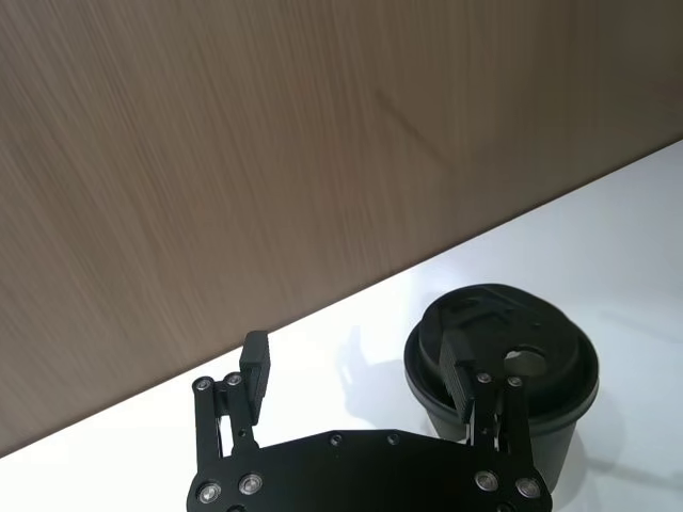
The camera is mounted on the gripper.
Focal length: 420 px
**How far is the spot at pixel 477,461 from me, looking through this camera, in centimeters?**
11.7 centimeters

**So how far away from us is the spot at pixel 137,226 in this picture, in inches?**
13.1 inches

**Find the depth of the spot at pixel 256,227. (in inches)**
14.9 inches

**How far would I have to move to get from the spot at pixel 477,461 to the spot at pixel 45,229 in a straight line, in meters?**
0.326 meters

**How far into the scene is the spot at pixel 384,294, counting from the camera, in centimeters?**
43.3 centimeters

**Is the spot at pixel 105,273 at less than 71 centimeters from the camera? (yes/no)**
Yes

